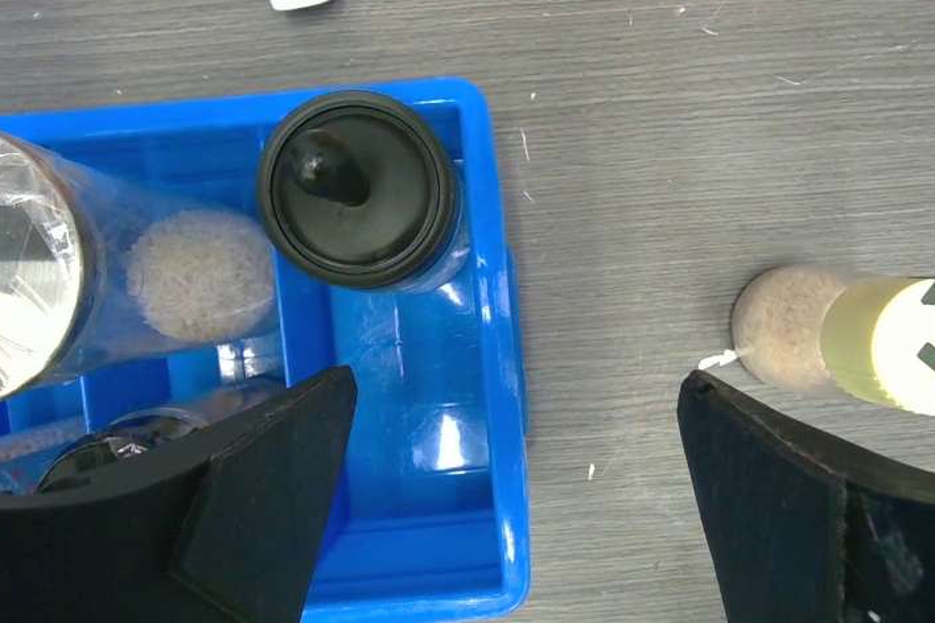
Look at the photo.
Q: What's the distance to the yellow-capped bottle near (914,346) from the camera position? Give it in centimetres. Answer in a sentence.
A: That's 18.8 centimetres.
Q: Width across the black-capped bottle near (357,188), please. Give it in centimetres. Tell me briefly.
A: About 6.2 centimetres.
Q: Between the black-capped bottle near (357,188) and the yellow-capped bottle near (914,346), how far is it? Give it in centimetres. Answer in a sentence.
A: The distance is about 18.4 centimetres.
